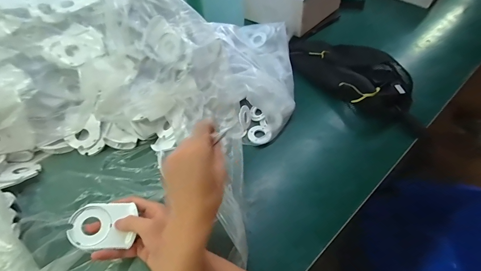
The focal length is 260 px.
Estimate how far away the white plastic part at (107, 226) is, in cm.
34.4
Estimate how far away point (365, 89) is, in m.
0.549
